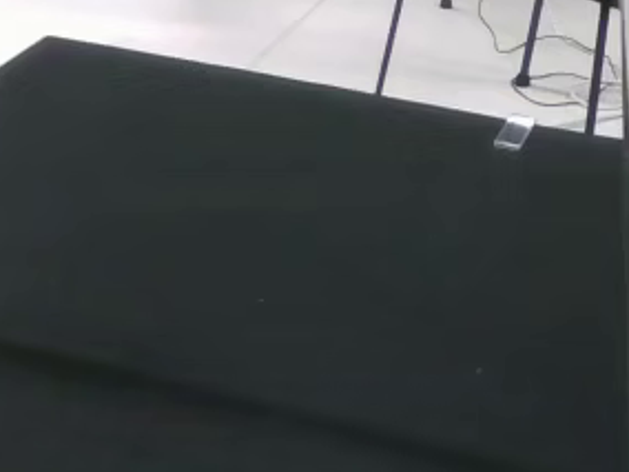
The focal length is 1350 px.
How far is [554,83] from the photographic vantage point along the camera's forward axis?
2734 millimetres

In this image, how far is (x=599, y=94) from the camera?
2717 millimetres

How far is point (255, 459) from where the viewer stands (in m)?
0.594

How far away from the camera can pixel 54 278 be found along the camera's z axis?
28.21 inches

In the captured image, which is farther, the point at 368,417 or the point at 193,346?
the point at 193,346

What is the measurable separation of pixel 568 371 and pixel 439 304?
0.269ft

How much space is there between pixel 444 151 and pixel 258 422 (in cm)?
28.1

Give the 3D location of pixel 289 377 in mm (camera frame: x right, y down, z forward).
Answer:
(-12, 67, 644)

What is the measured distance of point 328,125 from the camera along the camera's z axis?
2.852 feet

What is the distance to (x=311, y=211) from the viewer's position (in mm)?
777

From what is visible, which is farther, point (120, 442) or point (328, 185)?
point (328, 185)

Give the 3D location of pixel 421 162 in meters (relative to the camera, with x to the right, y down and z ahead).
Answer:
(0.065, -0.045, 0.826)

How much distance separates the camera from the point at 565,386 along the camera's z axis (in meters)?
0.636

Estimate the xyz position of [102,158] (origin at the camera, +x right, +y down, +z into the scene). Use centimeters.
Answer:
(-12.5, -4.7, 83.0)

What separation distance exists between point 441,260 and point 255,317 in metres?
0.111

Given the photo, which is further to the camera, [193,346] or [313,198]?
[313,198]

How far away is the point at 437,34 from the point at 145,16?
0.630 m

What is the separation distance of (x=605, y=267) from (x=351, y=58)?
6.928ft

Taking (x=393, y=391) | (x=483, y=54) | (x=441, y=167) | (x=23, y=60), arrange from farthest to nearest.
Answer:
(x=483, y=54) → (x=23, y=60) → (x=441, y=167) → (x=393, y=391)

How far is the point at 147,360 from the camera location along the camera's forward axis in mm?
657

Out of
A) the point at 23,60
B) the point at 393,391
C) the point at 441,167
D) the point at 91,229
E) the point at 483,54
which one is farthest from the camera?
the point at 483,54

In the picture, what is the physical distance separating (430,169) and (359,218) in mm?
73

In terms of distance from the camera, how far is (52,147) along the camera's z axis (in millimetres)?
840
